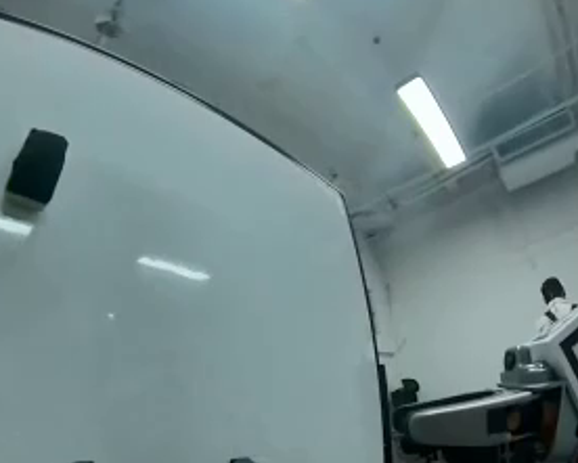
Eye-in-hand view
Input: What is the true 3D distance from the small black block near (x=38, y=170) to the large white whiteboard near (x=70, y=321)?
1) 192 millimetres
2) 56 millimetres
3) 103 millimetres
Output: 1
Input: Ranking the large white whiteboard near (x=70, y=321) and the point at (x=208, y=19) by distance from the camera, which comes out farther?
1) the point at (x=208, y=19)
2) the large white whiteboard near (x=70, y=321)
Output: 1
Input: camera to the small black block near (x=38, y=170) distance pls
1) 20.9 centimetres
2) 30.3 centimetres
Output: 2
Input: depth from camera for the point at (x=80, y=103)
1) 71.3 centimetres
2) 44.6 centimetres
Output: 2
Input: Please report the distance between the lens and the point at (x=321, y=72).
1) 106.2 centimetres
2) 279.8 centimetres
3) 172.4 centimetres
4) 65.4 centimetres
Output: 2
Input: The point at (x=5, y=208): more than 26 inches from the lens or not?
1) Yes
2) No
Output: 2
